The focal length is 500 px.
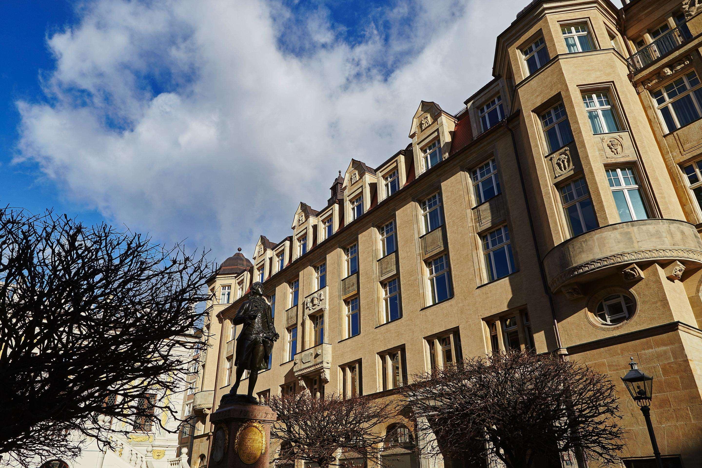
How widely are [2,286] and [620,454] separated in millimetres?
17085

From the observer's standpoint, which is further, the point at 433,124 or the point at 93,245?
the point at 433,124

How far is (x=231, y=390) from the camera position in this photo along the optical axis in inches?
427

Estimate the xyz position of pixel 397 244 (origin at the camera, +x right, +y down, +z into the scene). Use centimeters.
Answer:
(252, 55, 2727)

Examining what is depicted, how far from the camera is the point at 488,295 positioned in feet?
68.2

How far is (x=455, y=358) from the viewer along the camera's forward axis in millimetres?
21516

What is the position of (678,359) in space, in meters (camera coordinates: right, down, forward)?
(9.23, 3.54, 14.15)

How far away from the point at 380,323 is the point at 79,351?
17319mm

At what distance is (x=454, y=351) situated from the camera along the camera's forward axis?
2170 cm

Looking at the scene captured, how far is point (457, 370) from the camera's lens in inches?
617

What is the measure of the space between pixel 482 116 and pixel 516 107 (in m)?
3.24

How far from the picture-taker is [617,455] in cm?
1456

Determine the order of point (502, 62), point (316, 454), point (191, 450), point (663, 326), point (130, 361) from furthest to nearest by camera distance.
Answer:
point (191, 450), point (502, 62), point (316, 454), point (663, 326), point (130, 361)

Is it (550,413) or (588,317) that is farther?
(588,317)

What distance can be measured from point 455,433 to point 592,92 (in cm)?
1416

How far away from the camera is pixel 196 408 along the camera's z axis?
41594 millimetres

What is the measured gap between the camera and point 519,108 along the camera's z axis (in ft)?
71.6

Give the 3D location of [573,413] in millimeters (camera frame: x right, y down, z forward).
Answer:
(5684, 4594, 12844)

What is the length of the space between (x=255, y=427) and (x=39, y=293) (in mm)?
5486

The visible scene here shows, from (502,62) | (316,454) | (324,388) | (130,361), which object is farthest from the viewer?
(324,388)

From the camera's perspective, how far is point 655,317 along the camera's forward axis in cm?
1504

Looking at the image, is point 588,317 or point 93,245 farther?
point 588,317

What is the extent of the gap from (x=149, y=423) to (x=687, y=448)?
31.4 metres
